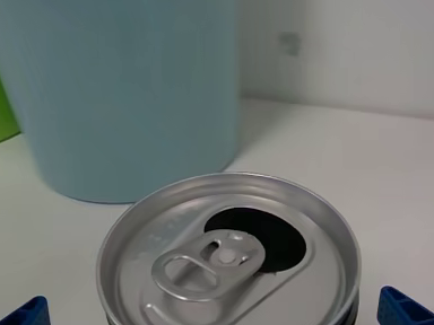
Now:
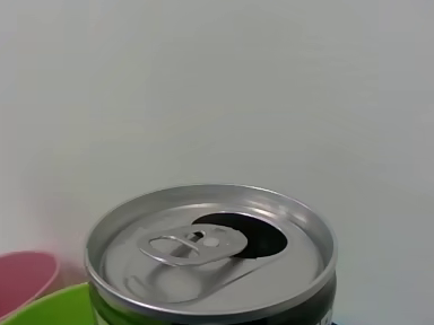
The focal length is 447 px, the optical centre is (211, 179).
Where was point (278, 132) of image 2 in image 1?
out of view
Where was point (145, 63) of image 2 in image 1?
out of view
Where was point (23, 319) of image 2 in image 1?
out of view
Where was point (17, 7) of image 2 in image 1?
out of view
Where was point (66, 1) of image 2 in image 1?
out of view
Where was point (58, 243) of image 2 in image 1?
out of view
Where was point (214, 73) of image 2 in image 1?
out of view
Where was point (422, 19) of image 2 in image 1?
out of view
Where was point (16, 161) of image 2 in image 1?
out of view
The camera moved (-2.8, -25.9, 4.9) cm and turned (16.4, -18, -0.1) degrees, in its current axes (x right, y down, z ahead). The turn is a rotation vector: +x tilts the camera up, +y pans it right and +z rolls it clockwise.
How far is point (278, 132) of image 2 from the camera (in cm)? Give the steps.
Same point in image 1: out of view, so can't triangulate
Estimated depth ~ 27.5 cm
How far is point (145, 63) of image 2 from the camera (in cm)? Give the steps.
Same point in image 1: out of view, so can't triangulate
Estimated depth ~ 32.4 cm
